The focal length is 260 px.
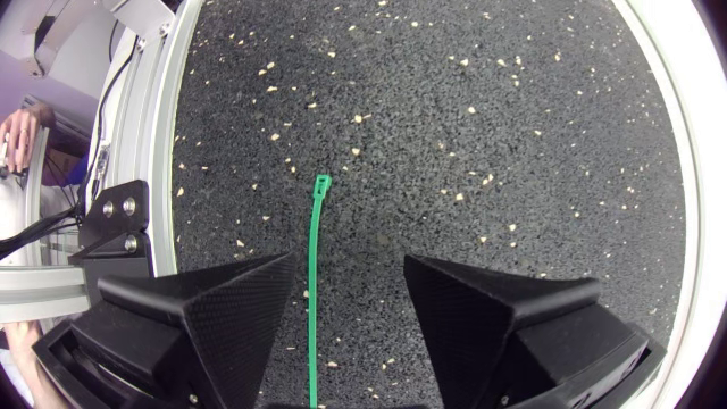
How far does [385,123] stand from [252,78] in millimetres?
110

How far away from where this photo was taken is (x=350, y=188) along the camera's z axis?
0.16 metres

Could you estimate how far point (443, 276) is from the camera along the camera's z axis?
74 millimetres

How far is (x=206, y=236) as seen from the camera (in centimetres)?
16.6

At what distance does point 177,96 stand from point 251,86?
3.28 inches

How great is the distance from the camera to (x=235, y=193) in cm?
16.7

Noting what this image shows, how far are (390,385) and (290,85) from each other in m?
0.22

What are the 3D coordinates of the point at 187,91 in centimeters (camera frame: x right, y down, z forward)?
(-14.9, -9.1, 18.6)

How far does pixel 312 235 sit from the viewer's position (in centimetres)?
15.6

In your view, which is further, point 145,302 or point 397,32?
point 397,32

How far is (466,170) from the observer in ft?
0.49

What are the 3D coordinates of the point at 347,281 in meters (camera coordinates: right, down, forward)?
(-0.004, 0.055, 0.151)

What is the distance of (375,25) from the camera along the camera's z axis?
170 millimetres

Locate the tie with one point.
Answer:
(312, 285)

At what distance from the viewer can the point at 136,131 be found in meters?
0.16

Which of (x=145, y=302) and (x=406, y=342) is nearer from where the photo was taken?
(x=145, y=302)

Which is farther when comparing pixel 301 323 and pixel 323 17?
pixel 323 17

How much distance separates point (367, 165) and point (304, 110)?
0.190 ft
